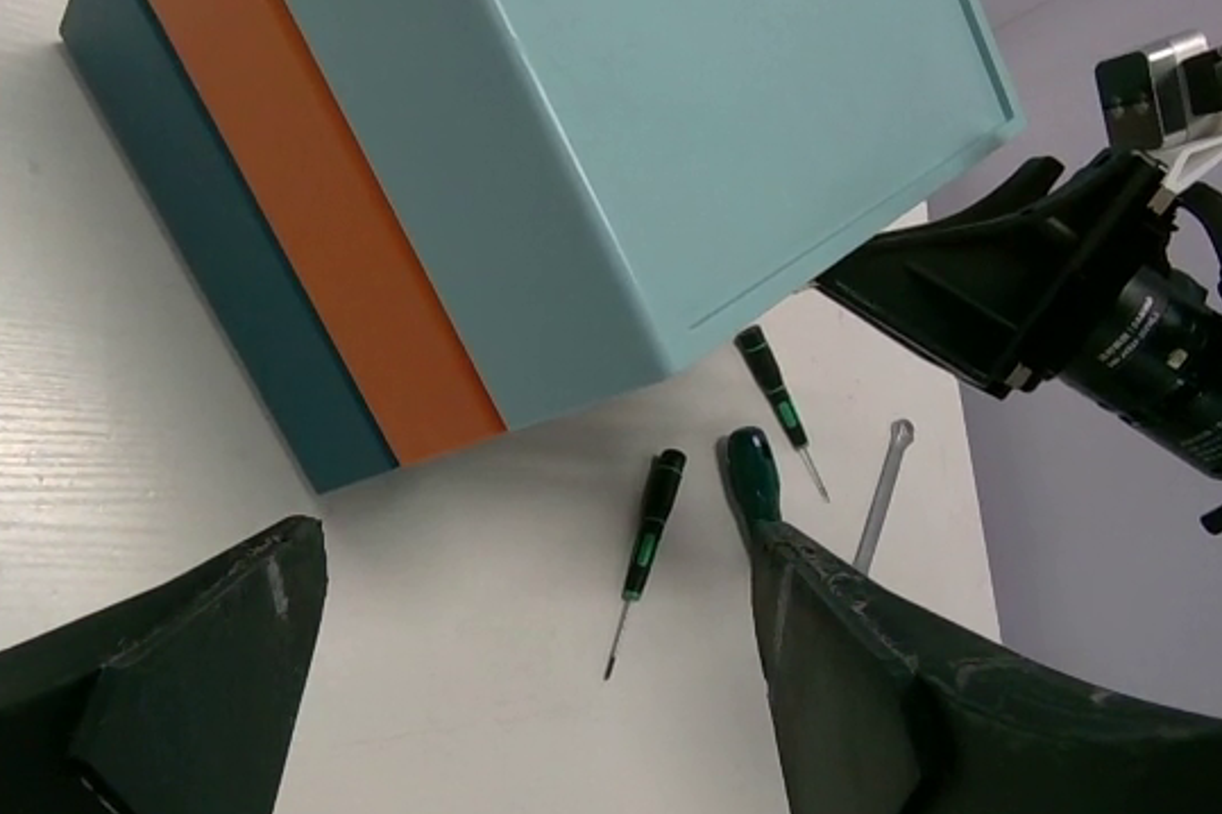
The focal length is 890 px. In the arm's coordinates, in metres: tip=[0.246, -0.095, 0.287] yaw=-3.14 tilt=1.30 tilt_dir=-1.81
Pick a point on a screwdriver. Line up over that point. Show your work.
Screwdriver: pixel (665, 475)
Spot straight below the gripper: (102, 647)
Error right in the image ~ 0.298 m
Error up in the image ~ 0.124 m
Image right, in the arm's axes = (cos(yaw), sin(yaw)) = (cos(-3.14), sin(-3.14)) = (-1.000, -0.002)
Image up, in the arm's axes = (-sin(yaw), cos(yaw)) = (0.002, -1.000)
Move = error right * image right + error up * image up = 0.298 * (-1.000, -0.002) + 0.124 * (0.002, -1.000) = (-0.298, -0.125) m
Target = tip + move = (0.246, -0.095) + (-0.298, -0.125) = (-0.052, -0.220) m
Distance to move = sqrt((-0.298)**2 + (-0.125)**2) = 0.323 m
Lined up before moving (within 0.02 m)? 0.323 >= 0.02, so no
